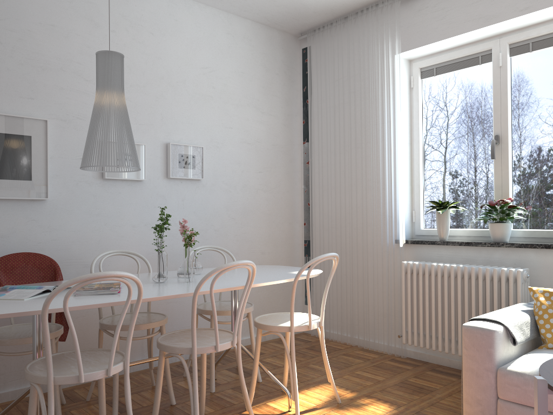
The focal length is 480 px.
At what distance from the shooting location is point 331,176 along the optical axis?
4324mm

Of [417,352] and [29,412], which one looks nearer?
[29,412]

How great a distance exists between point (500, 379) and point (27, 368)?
2043mm

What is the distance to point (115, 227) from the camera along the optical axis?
3.46 m

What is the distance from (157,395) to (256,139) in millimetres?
2570

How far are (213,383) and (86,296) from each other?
1.27 metres

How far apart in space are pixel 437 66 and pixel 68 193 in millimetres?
2989

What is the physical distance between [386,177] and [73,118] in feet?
7.88

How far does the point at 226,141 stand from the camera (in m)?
4.12

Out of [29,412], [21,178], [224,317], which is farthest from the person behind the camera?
[224,317]

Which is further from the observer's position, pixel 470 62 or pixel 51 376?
pixel 470 62

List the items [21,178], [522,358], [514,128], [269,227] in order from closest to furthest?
[522,358] → [21,178] → [514,128] → [269,227]

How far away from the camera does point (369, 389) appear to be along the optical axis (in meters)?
3.10

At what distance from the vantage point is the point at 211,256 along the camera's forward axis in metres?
4.01

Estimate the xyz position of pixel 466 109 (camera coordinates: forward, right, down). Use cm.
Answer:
(373, 148, -83)

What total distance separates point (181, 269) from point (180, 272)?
0.02m

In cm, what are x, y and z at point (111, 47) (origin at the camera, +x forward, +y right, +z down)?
(346, -119, -122)

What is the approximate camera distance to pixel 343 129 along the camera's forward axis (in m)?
4.25

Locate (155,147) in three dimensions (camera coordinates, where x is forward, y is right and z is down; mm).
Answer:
(3681, -928, -523)

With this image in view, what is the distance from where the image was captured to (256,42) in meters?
4.36

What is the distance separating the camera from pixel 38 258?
2.90 m

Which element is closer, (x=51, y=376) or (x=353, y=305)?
(x=51, y=376)

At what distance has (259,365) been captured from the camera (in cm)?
288
